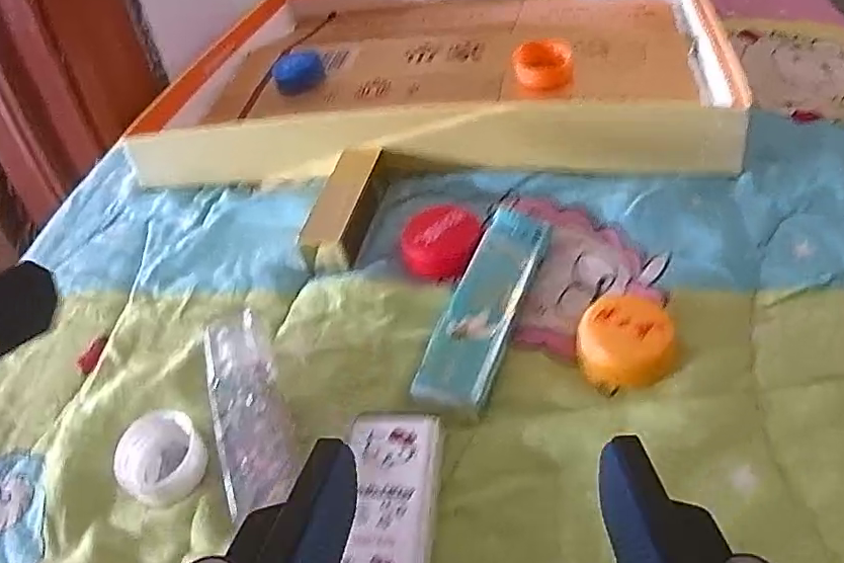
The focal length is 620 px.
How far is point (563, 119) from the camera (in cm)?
23.8
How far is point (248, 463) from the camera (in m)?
0.156
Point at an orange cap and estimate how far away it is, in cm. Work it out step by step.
Location: (626, 335)
Endpoints: (576, 344), (675, 337)
Size in pixels = sqrt((675 - 576)**2 + (344 - 337)**2) = 99 px
Real size ~ 3.0 cm
Depth = focal length * real size / size in pixels = 620 * 3.0 / 99 = 18.8 cm
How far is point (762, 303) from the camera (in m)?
0.195
